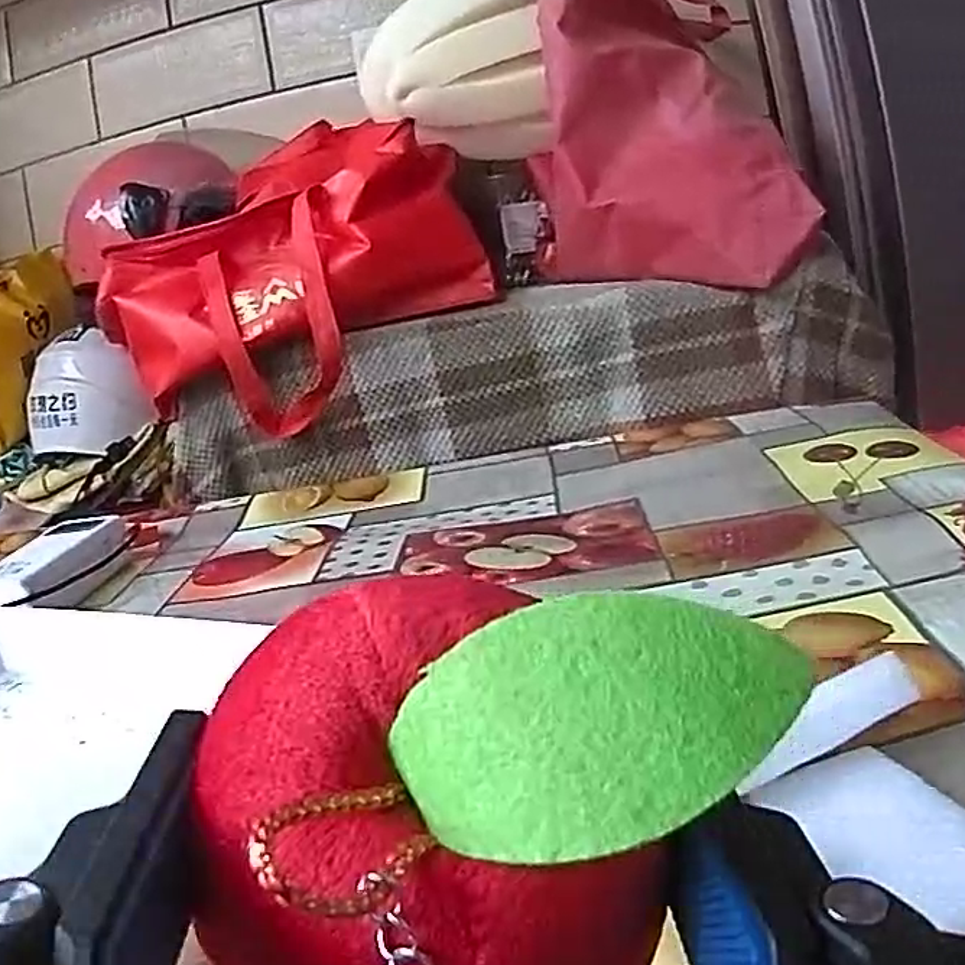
**If a vertical line swept across the image from right to left, which would it hit last: the green felt leaf or the red plush apple?**
the red plush apple

**If a radar at the camera scanned the scene, which of the white foam block @ (x=887, y=834) or the red plush apple would give the longer echo delay?**
the white foam block

**If the gripper were directly over the white foam block @ (x=887, y=834) but should be over the red plush apple, which way should it shift to correct the error, left or right?**
left

**Passing an item from the spot of the white foam block @ (x=887, y=834) to the spot of the green felt leaf, which image direction does it move: left or right?**
left

**Were both items moved onto the same ray from the camera without changing their distances, which would be the occluded one, the white foam block @ (x=887, y=834) or the red plush apple?**
the white foam block

